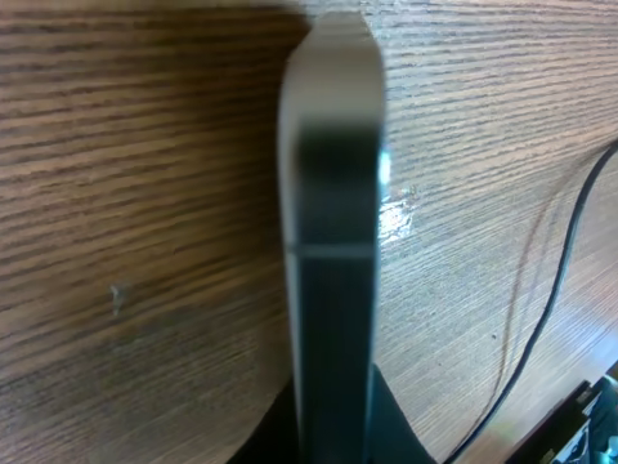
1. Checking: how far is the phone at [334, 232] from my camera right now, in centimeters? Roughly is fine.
Maybe 5 cm.
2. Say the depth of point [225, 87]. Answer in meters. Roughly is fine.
It's roughly 0.09 m from the lens.
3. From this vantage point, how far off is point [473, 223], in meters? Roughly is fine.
It's about 0.17 m away.
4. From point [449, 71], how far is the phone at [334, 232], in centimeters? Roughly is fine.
I get 10 cm.
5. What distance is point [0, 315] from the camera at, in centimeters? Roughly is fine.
About 8 cm from the camera.
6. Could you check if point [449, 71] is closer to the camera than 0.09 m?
Nope
